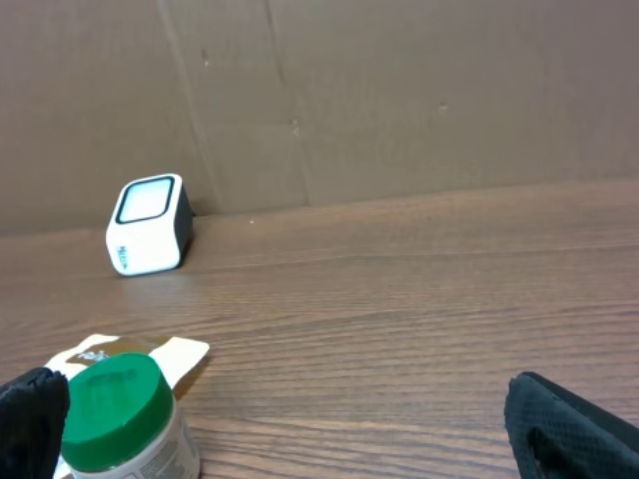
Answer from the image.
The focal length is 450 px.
If a background remover erased everything farther away than the nearer of the jar and the white barcode scanner, would the jar survive? Return JSON. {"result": "yes"}
If two balls were rolled at equal speed straight from the camera, one to the jar and one to the white barcode scanner, which object would be hit later, the jar or the white barcode scanner? Return JSON. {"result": "the white barcode scanner"}
In pixel coordinates with the origin at the top-left and y increasing downward, which has the smaller y value: the jar or the white barcode scanner? Return JSON. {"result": "the white barcode scanner"}
